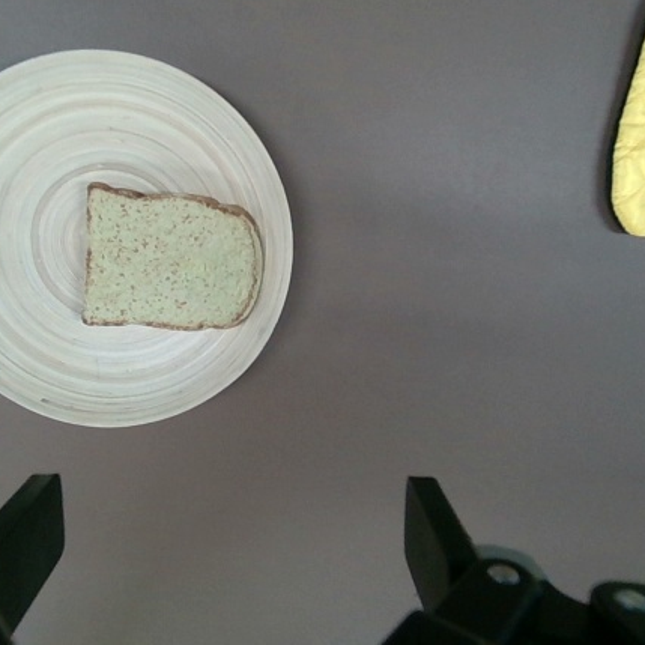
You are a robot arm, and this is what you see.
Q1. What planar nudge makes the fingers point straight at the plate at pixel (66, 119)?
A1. Left: 15.1 cm, up: 17.1 cm

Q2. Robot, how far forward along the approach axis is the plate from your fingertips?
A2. Approximately 30.9 cm

